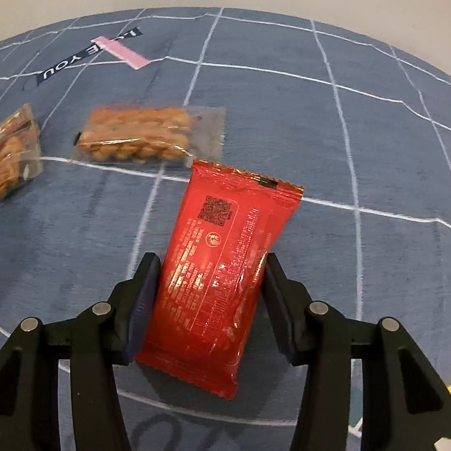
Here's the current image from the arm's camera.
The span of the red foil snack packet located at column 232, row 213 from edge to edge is 4.4cm.
